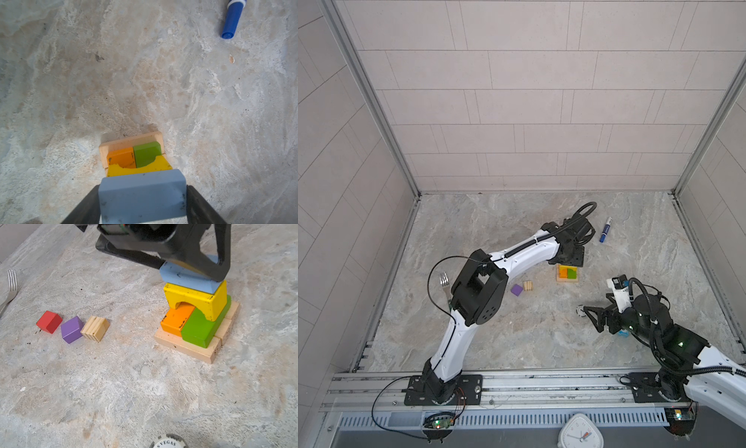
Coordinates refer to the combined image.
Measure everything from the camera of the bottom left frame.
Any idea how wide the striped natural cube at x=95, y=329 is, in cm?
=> About 3.3 cm, judging by the image.
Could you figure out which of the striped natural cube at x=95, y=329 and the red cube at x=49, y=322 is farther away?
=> The red cube is farther.
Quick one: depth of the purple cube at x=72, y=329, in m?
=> 0.305 m from the camera.
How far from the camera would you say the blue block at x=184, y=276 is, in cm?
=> 19.2 cm.
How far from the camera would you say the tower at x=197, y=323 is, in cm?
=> Maybe 21.8 cm.
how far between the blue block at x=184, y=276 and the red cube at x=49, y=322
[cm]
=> They're about 24.4 cm apart.
